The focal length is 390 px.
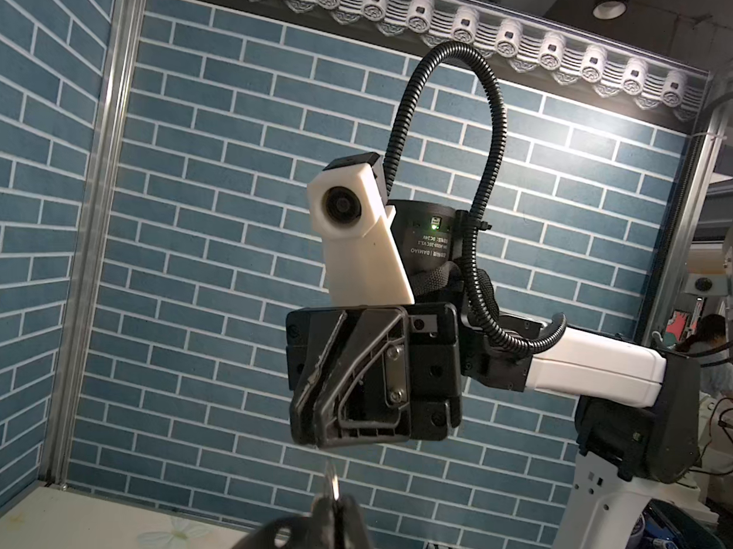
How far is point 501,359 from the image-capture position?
1.044ft

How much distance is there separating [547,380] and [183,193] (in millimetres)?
634

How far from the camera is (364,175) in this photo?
0.627 ft

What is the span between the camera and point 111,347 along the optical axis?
695mm

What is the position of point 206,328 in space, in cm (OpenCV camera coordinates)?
(-30.1, 9.6, 70.7)

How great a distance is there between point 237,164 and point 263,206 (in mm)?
82

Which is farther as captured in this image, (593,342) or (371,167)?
(593,342)

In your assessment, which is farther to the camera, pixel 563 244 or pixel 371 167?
pixel 563 244

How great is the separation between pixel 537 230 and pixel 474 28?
1.136ft

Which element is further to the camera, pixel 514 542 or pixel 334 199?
pixel 514 542

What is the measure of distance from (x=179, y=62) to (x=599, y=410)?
0.79 meters

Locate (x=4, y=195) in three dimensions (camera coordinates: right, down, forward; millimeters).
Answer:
(-477, -98, 481)

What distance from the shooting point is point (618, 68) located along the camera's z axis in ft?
2.44

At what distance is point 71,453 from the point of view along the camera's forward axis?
702 millimetres

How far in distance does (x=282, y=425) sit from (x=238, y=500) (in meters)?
0.17

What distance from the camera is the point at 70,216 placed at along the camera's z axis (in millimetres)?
620

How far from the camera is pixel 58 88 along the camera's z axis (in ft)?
1.78

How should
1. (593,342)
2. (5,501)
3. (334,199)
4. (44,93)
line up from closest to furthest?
(334,199) < (593,342) < (44,93) < (5,501)

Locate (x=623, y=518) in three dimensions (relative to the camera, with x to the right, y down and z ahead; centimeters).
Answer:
(26.8, 24.1, 43.2)

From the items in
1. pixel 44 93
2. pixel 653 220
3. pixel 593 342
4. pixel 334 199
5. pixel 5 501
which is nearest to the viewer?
pixel 334 199

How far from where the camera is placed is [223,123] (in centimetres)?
68.4

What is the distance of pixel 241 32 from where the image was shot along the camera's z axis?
2.215ft

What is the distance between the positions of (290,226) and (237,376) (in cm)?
28.0
